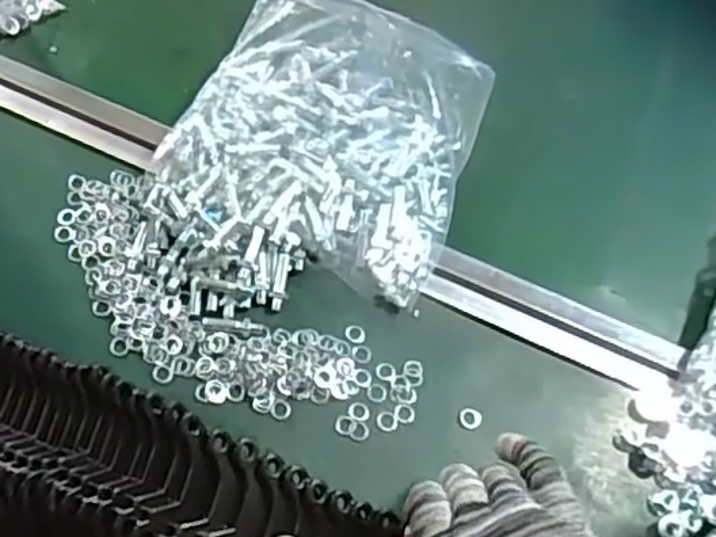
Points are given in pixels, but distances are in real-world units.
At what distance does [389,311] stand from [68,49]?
316 millimetres

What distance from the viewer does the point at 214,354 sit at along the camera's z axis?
49.6 centimetres

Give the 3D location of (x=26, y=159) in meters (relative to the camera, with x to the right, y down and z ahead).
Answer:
(-0.232, -0.077, 0.541)

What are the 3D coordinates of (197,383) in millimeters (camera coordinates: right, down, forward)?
(-100, 71, 487)

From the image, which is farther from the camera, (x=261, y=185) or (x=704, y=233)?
(x=704, y=233)

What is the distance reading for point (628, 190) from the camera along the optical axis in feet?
2.056

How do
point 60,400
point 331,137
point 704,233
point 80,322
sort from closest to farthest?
point 60,400, point 80,322, point 331,137, point 704,233

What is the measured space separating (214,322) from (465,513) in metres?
0.198

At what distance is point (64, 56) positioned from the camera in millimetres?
594

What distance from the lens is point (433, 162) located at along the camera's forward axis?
0.567 meters

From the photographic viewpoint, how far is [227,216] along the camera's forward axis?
523 mm

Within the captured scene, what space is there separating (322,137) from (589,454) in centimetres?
26.7

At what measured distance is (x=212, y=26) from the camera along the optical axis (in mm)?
638

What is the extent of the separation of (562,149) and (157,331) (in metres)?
0.329

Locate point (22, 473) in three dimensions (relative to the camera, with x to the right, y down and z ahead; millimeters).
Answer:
(-178, 109, 404)

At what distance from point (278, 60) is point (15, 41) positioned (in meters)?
0.204

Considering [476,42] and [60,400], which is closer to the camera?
[60,400]

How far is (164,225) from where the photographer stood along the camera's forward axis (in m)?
0.524

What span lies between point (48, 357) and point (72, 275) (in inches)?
3.55

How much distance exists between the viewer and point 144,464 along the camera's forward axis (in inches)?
16.84

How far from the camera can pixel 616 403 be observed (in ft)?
1.738

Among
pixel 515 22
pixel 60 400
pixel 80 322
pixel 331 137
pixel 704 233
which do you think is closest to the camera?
pixel 60 400

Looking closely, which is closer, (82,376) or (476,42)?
(82,376)
